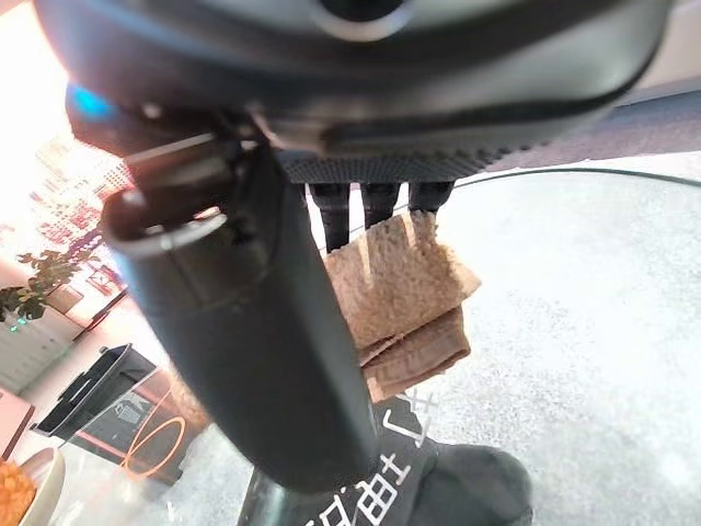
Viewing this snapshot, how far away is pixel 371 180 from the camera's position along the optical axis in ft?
0.26

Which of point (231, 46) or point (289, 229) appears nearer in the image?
point (231, 46)

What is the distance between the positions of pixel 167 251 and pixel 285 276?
0.02m

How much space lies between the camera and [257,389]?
0.217 feet

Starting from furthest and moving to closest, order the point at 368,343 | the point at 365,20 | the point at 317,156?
the point at 368,343, the point at 317,156, the point at 365,20

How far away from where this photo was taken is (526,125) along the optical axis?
2.07 inches

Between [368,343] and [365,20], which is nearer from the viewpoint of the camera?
[365,20]

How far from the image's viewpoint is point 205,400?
6.5cm

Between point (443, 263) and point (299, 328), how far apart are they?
0.202 ft

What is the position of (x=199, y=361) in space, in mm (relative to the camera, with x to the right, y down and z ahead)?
(-27, 16, 60)

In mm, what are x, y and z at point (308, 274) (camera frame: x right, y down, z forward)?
(-8, 0, 68)

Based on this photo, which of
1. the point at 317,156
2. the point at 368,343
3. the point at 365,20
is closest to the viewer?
the point at 365,20

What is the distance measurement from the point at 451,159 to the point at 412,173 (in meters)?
0.01

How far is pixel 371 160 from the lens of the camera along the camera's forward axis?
64mm

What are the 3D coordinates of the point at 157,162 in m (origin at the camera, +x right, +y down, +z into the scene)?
(-0.029, -0.016, 0.049)

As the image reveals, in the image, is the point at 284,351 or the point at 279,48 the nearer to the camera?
the point at 279,48

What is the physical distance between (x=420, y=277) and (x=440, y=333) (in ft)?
0.07

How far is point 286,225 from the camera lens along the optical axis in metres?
0.06

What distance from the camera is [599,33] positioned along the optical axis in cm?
4.0

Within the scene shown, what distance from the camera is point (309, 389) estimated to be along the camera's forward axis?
72 millimetres

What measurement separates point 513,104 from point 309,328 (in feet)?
0.17

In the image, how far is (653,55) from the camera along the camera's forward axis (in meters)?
0.05
